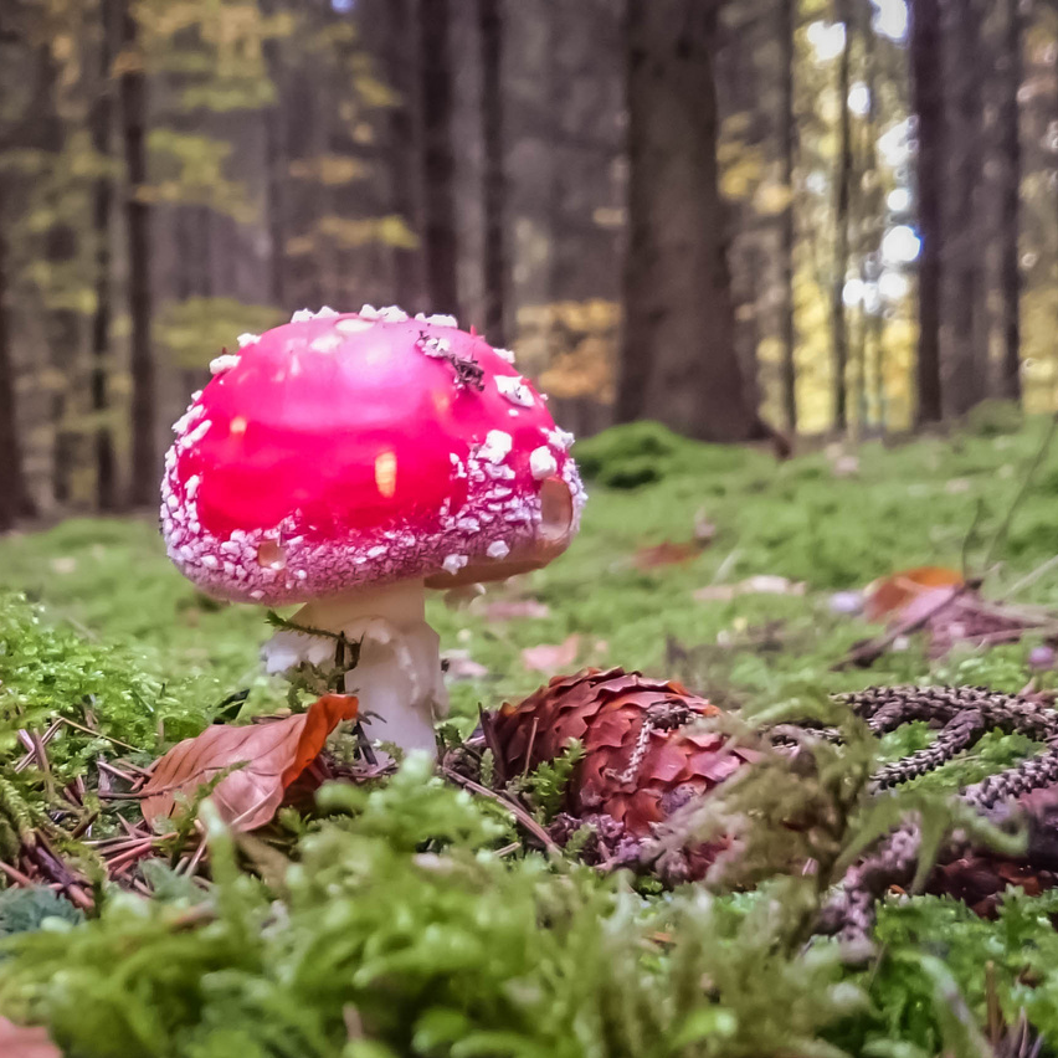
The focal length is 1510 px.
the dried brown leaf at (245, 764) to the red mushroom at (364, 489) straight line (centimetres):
7
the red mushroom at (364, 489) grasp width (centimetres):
8
